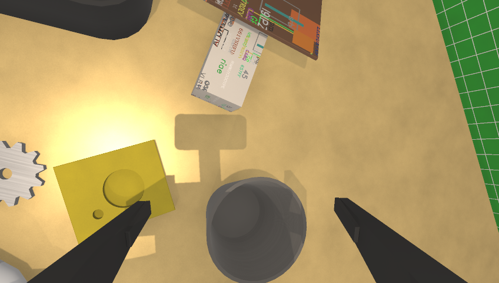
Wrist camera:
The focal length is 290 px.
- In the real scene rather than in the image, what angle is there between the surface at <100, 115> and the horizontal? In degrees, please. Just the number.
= 0
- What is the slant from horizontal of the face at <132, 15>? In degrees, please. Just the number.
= 90
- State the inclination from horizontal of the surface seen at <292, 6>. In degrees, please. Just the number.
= 25
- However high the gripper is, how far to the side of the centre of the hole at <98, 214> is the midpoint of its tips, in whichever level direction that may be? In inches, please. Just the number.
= 3.9
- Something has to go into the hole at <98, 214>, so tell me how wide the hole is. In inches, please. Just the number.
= 0.4
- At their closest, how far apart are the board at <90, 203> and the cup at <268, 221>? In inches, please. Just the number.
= 1.2
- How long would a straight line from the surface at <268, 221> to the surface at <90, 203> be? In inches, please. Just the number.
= 6.6
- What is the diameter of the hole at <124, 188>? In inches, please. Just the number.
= 1.4
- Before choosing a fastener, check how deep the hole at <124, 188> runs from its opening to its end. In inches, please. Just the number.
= 0.3
